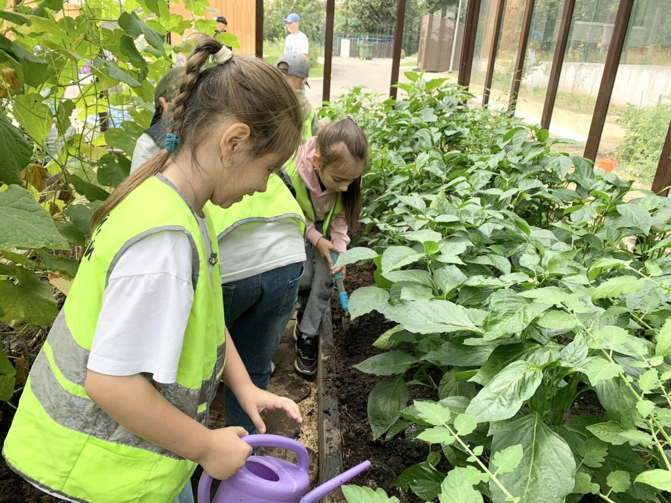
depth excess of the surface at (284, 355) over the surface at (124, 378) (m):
1.33
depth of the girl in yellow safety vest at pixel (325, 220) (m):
2.24
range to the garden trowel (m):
2.27
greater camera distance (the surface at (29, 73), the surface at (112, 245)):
surface at (29, 73)
